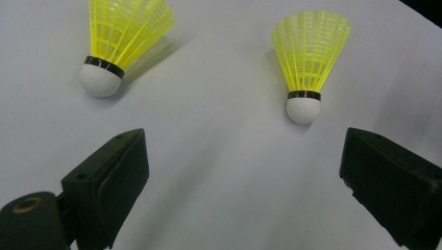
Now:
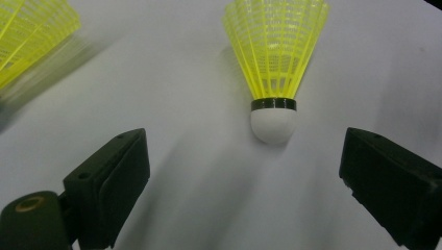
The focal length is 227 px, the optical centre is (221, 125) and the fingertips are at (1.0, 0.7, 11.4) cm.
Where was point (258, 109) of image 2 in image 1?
[293, 98]
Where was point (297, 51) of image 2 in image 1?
[325, 59]
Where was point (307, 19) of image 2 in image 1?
[334, 37]
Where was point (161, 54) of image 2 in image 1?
[221, 52]
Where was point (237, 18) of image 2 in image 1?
[284, 32]
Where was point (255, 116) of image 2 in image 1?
[290, 102]
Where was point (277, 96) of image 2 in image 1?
[308, 89]
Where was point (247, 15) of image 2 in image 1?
[293, 31]
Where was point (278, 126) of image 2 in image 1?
[307, 110]
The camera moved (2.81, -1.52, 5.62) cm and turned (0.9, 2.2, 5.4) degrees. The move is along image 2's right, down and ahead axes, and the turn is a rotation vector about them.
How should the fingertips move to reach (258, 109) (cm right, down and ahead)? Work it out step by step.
Match in image 1: (293, 98)
Lens distortion: small
Corrected for the turn = (293, 98) rotated by (-0.9, -2.2, -5.4) degrees = (281, 96)
Disparity in x = 281 - 258 = 23 px
Pixels from centre = 281 - 221 = 60 px
Depth = (focal length * move right - pixels from centre * move ahead) / disparity = (227 * 2.81 - 60 * 5.62) / 23 = (637.87 - 337.2) / 23 = 300.67 / 23 = 13.1 cm
Right of the camera = (x - centre x) * depth / focal length = (258 - 221) * 13.1 / 227 = 2.1 cm
Down from the camera = (y - centre y) * depth / focal length = (109 - 125) * 13.1 / 227 = -0.9 cm
Offset = (right, down, depth) - fingertips = (2.1, -0.9, 13.1) - (1.0, 0.7, 11.4) = (1.1, -1.6, 1.7) cm
Between the fingers? no
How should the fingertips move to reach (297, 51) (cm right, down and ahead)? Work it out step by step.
Match in image 1: (325, 59)
Lens distortion: small
Corrected for the turn = (325, 59) rotated by (-0.9, -2.2, -5.4) degrees = (308, 55)
Disparity in x = 308 - 297 = 11 px
Pixels from centre = 308 - 221 = 87 px
Depth = (focal length * move right - pixels from centre * move ahead) / disparity = (227 * 2.81 - 87 * 5.62) / 11 = (637.87 - 488.94) / 11 = 148.93 / 11 = 13.5 cm
Right of the camera = (x - centre x) * depth / focal length = (297 - 221) * 13.5 / 227 = 4.5 cm
Down from the camera = (y - centre y) * depth / focal length = (51 - 125) * 13.5 / 227 = -4.4 cm
Offset = (right, down, depth) - fingertips = (4.5, -4.4, 13.5) - (1.0, 0.7, 11.4) = (3.5, -5.1, 2.1) cm
Between the fingers? no
